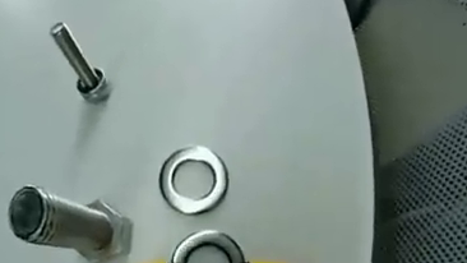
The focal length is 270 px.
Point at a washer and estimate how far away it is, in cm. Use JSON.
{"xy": [195, 152], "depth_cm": 14.9}
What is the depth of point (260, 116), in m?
0.158
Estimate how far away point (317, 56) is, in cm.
17.5
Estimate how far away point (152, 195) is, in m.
0.142
